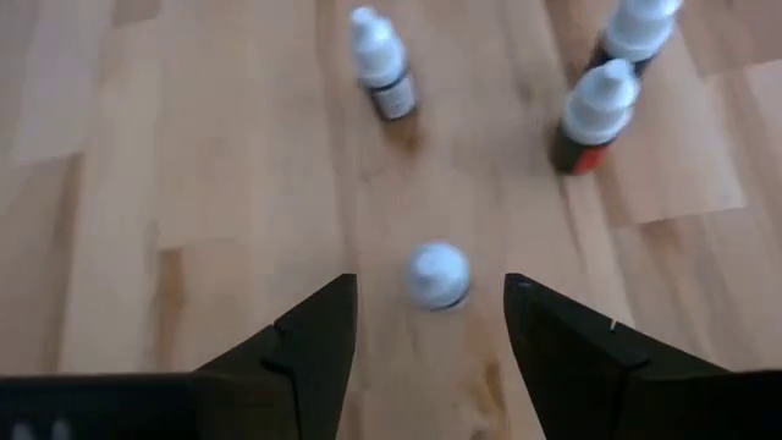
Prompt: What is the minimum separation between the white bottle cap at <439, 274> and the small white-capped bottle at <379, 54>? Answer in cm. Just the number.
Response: 6.3

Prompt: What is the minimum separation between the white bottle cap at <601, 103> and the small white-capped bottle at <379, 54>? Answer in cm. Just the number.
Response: 5.3

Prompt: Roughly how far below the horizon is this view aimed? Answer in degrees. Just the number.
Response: 71

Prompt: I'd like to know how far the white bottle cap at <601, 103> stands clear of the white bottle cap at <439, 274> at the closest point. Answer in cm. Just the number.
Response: 5.0

